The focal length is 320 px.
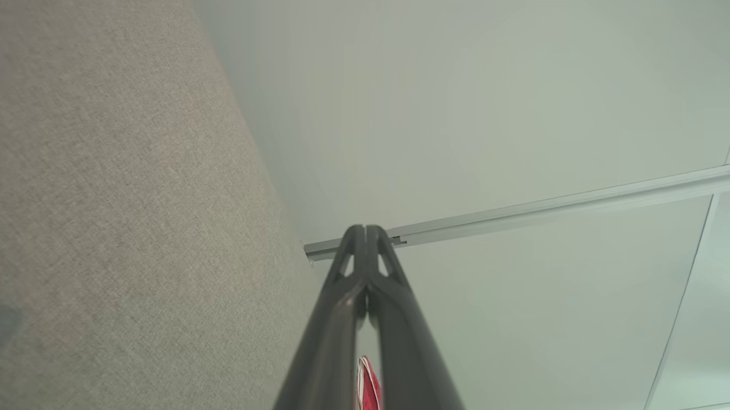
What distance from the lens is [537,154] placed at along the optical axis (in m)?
0.550

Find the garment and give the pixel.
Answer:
(369, 392)

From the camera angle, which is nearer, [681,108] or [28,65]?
[28,65]

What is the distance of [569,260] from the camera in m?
0.671

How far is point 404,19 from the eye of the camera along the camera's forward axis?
1.572 ft

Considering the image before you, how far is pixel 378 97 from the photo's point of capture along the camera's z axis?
55.6 cm

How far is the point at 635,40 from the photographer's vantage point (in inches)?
17.20

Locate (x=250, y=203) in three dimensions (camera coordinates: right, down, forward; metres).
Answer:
(-0.108, -0.001, 0.307)

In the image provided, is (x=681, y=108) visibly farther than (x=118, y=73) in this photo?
Yes

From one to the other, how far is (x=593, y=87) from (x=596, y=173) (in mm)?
156

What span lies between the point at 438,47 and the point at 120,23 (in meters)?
0.425

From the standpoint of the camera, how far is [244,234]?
0.944 ft

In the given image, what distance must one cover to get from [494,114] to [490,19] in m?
0.146

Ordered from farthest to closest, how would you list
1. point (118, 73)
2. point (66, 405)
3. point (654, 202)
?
1. point (654, 202)
2. point (118, 73)
3. point (66, 405)

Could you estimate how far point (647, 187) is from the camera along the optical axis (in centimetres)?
55.4

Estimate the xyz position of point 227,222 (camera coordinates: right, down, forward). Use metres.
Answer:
(-0.113, 0.015, 0.267)

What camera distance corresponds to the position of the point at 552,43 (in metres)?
0.457

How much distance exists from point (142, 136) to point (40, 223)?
79 mm
